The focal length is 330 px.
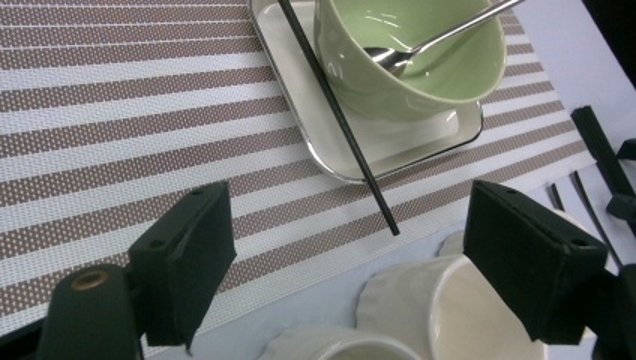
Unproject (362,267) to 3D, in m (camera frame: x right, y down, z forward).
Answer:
(0.026, 0.052, 0.195)

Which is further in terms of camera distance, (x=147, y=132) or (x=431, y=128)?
(x=431, y=128)

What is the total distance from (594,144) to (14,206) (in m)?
0.45

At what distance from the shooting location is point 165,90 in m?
0.18

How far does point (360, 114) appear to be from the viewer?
0.736 ft

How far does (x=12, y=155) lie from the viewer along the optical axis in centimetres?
14.8

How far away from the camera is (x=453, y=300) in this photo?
18.3cm

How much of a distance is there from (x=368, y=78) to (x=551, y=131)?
9.58 inches

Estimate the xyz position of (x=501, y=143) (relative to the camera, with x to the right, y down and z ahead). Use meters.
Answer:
(0.156, -0.031, 0.276)

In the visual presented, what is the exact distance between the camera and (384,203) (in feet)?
0.61

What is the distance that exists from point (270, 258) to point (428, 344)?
0.09 metres

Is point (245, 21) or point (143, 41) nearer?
point (143, 41)

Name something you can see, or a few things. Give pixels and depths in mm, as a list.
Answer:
- single black chopstick (341,120): 193 mm
- striped placemat (128,113): 172 mm
- small white tray (330,150): 207 mm
- spoon (441,33): 213 mm
- green bowl (437,77): 235 mm

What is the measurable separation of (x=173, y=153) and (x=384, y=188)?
0.13 metres

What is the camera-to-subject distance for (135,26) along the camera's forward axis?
0.616 ft

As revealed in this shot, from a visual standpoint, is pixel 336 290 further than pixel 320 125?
No

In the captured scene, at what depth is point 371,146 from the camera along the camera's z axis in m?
0.22

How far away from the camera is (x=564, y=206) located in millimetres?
283
